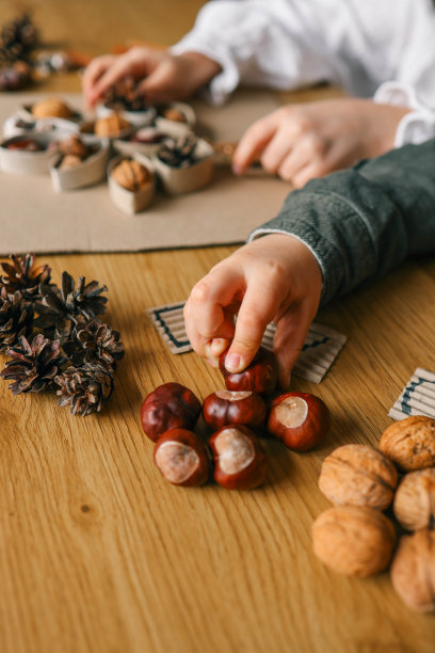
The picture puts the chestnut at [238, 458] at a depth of 36.7cm.
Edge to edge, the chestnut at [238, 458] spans 3.0cm.
